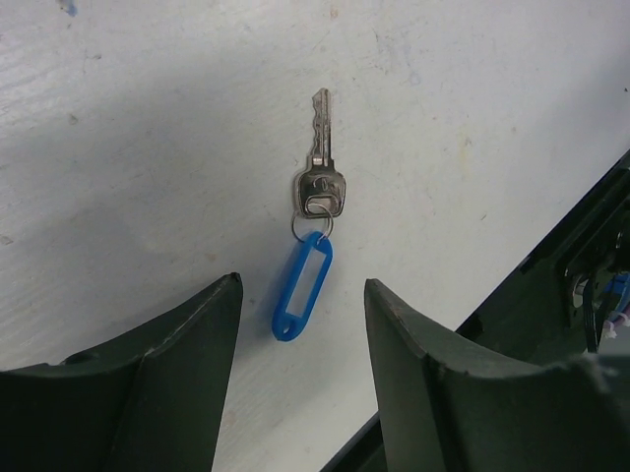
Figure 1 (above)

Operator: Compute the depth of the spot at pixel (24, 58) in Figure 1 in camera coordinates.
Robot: 4.1 inches.
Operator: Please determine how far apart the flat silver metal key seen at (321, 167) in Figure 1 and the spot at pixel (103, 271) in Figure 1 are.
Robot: 3.5 inches.
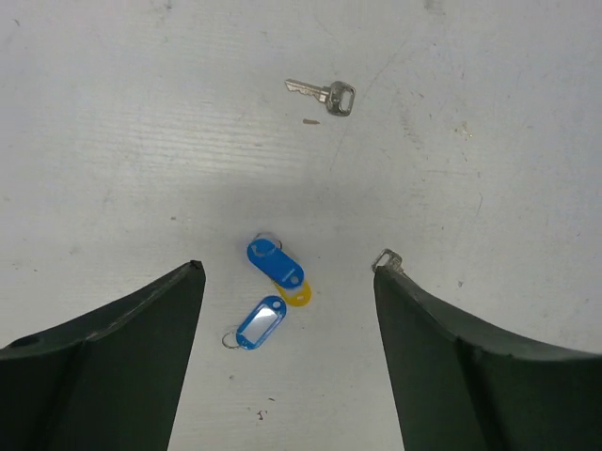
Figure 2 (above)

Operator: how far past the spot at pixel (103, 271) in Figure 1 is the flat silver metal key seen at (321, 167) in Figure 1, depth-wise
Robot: 1.5 inches.
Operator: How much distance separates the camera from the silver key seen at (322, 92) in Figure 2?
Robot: 10.8 inches.
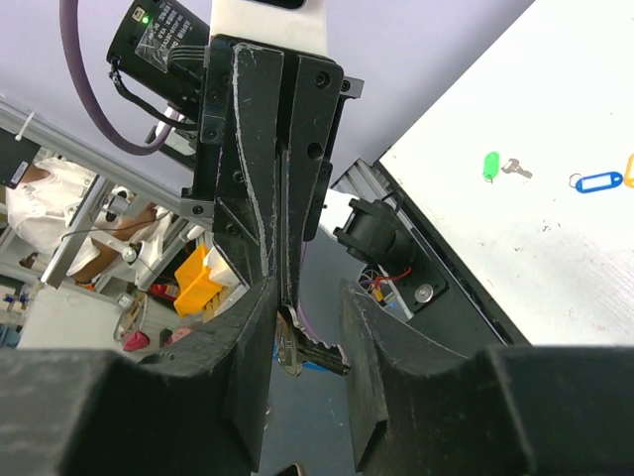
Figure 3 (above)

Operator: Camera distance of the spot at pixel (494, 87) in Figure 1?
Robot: 8.6 inches.
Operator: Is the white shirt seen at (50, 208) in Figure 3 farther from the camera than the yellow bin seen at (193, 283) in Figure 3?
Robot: Yes.
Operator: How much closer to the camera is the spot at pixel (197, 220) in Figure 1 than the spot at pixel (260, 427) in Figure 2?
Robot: 6.5 inches.
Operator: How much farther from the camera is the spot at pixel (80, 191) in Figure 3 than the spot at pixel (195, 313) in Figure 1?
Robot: 49.1 inches.
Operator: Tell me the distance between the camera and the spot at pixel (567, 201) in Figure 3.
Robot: 19.5 inches.
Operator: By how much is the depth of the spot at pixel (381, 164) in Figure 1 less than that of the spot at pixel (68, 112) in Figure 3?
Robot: 17.6 inches.
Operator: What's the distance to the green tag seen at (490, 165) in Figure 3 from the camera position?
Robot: 23.8 inches.
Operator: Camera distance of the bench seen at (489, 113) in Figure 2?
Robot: 11.7 inches.
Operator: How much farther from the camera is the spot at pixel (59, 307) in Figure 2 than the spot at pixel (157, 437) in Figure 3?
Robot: 8.8 inches.
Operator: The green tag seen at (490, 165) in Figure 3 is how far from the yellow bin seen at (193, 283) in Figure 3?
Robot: 29.0 inches.
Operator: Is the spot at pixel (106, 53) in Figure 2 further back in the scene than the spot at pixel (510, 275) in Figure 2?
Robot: No.
